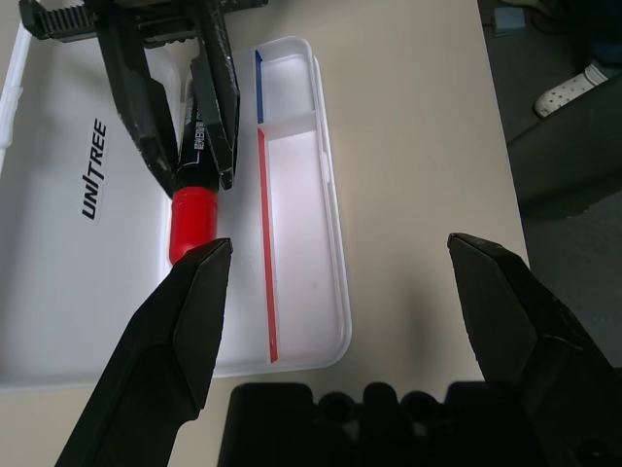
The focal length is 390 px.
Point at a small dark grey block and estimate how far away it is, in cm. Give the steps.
Location: (510, 15)
Edge pixels: (494, 20), (524, 20)
Size in pixels = 524 - 494 = 30 px
Real size ~ 7.6 cm
Depth = focal length * real size / size in pixels = 390 * 7.6 / 30 = 98.8 cm
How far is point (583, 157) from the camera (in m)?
0.33
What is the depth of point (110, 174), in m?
0.19
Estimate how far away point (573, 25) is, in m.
0.98
